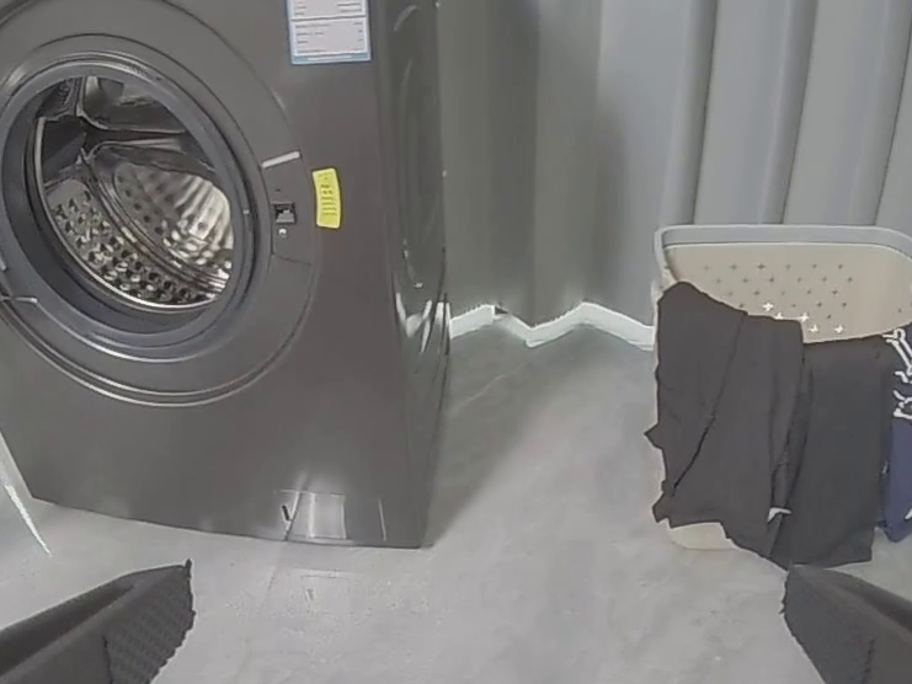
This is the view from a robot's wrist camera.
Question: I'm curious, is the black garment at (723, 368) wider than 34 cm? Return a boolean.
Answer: false

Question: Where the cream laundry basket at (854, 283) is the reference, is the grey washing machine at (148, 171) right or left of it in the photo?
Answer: left

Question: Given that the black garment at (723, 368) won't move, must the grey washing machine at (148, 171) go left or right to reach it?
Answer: right

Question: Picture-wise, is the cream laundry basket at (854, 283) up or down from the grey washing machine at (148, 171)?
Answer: down

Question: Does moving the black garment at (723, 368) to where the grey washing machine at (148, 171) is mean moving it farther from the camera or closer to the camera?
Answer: farther

